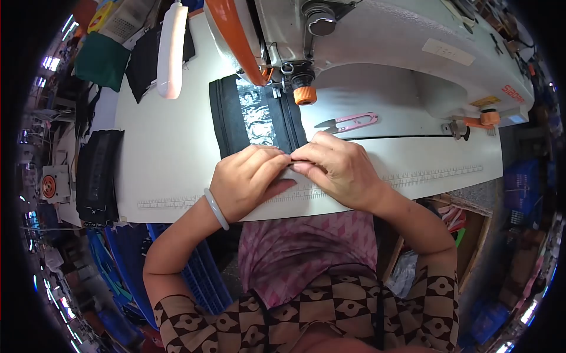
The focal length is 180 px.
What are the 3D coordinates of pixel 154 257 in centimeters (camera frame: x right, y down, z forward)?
(-23.7, 13.6, 22.0)

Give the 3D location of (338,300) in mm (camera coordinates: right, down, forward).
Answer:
(70, 187, 225)

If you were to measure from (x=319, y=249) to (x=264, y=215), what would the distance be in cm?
18.7

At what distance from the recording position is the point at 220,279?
71.1cm

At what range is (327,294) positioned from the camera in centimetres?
24.2

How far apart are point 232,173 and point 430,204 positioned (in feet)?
2.364

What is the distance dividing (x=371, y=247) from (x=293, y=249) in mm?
239

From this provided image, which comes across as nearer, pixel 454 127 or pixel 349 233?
pixel 454 127

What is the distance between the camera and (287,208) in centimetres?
28.2

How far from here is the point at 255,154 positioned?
0.704 ft

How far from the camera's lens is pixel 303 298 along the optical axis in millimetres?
242

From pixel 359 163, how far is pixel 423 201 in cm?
61.6

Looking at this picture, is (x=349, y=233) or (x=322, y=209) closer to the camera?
(x=322, y=209)

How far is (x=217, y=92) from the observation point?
0.268 m

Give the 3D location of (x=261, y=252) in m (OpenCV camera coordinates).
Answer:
(-0.079, 0.189, 0.428)

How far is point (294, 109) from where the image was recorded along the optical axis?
0.891 feet

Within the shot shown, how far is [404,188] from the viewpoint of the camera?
271 mm

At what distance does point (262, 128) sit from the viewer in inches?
10.63

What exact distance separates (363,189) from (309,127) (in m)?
0.129

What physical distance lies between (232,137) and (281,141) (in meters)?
0.079
